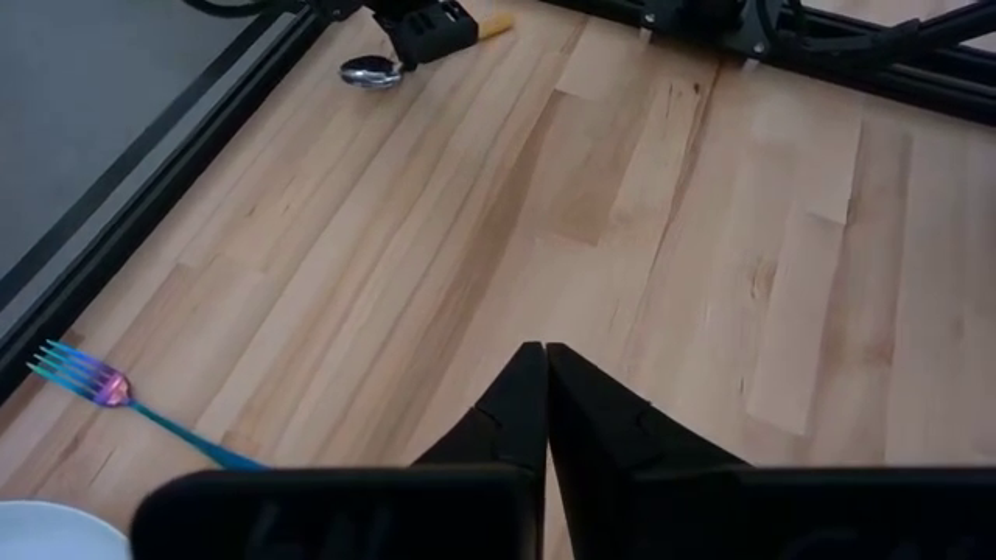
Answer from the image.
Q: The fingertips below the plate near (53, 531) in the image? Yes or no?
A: No.
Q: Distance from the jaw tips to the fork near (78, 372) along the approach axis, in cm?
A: The fork near (78, 372) is 21.1 centimetres ahead.
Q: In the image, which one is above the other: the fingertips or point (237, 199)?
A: In the image, point (237, 199) is above the fingertips.
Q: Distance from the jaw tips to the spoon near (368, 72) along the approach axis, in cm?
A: The spoon near (368, 72) is 41.3 centimetres ahead.
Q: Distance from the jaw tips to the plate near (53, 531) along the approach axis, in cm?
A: The plate near (53, 531) is 13.2 centimetres ahead.
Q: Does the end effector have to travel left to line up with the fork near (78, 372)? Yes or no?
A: yes
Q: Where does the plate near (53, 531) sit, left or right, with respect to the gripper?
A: Easy: left.
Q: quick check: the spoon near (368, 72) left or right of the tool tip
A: I'm going with left.
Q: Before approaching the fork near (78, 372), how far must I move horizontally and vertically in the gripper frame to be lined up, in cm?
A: The in-plane displacement from the gripper axis to the fork near (78, 372) amounts to 30.9 centimetres to the left and 12.2 centimetres down.
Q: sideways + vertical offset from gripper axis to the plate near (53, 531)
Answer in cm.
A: It's 27.7 centimetres to the left and 18.3 centimetres down in the gripper's frame.
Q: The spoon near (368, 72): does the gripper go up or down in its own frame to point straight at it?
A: For pointing at the spoon near (368, 72), the required vertical shift in the end effector's frame is up.
